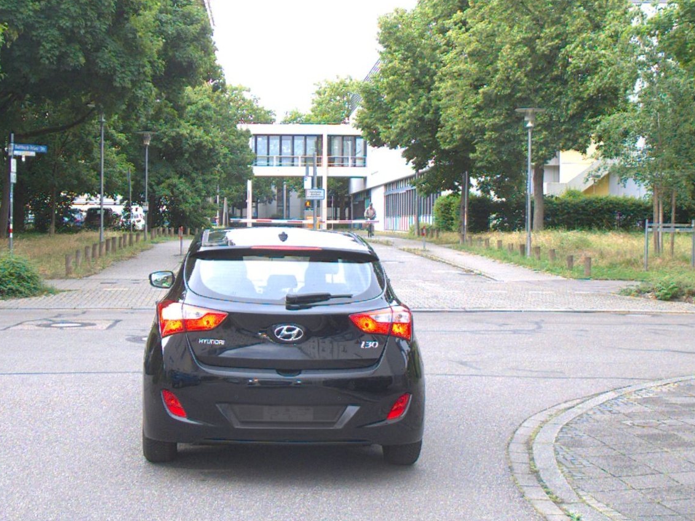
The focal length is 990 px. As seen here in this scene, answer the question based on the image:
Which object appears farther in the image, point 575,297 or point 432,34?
point 432,34

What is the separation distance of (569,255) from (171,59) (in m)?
13.5

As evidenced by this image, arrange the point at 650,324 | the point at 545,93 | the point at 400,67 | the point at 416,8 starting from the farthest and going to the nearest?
the point at 416,8 > the point at 400,67 > the point at 545,93 > the point at 650,324

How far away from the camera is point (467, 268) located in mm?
27362

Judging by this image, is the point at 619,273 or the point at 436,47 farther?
the point at 436,47

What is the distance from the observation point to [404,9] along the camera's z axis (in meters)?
47.2

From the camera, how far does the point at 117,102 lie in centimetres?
2437

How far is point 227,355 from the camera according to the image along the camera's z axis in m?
5.71

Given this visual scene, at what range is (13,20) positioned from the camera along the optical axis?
21472mm

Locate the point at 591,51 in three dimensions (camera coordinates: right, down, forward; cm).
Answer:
(717, -588, 2968)

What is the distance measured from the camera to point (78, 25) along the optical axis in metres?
22.0

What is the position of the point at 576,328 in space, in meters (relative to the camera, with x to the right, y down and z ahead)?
(3.31, 0.93, 14.78)

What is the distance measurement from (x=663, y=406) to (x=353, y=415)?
13.2ft

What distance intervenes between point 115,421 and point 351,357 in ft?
8.80

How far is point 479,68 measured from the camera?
38161mm

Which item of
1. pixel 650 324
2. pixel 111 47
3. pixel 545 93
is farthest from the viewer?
pixel 545 93

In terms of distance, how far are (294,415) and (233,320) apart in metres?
0.63

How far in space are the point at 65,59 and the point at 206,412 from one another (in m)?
18.6

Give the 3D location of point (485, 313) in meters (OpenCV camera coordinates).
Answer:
(2.35, 0.85, 17.30)

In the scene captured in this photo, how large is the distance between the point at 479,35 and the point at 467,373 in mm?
30262

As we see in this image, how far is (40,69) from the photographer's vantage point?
22.7m

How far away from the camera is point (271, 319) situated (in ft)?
18.6

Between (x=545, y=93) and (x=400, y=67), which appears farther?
(x=400, y=67)
